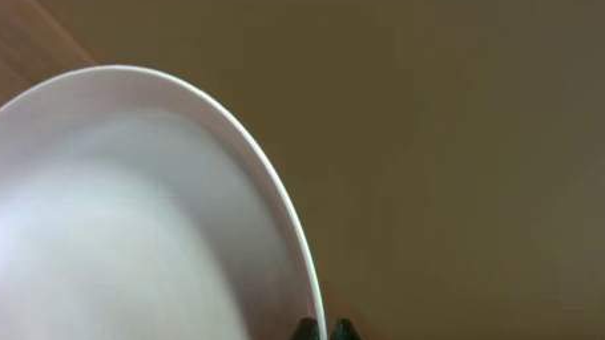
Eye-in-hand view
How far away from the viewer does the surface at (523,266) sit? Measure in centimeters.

Approximately 51.7 centimeters.

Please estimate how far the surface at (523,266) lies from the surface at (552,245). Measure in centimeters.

Estimated: 4.6 centimeters.

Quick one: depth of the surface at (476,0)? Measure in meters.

It's roughly 0.408 meters from the lens.

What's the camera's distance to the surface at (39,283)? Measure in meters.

0.151 meters.

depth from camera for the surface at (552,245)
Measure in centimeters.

49.1 centimeters, roughly.

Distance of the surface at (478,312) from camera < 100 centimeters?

yep

